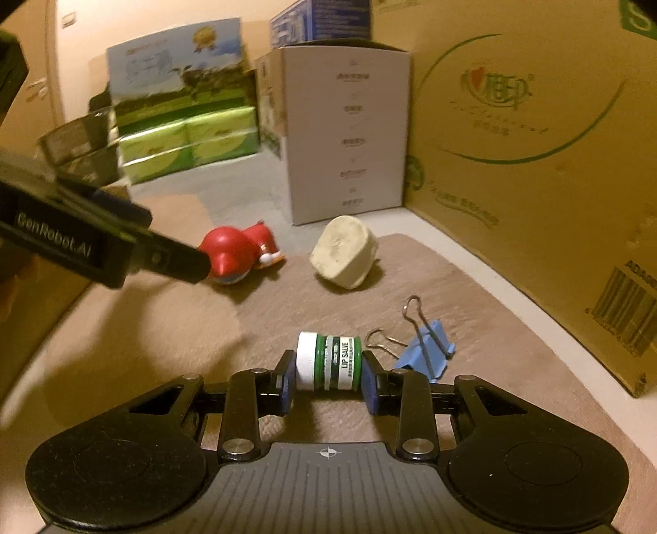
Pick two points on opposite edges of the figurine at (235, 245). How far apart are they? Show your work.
Actual span ≈ 3.9 cm
Edge pixels: (226, 226), (249, 272)
Span in pixels = √((249 − 226)² + (272 − 226)²) = 51 px
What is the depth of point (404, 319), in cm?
20.4
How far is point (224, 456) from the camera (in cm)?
5.3
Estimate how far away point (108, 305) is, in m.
0.218
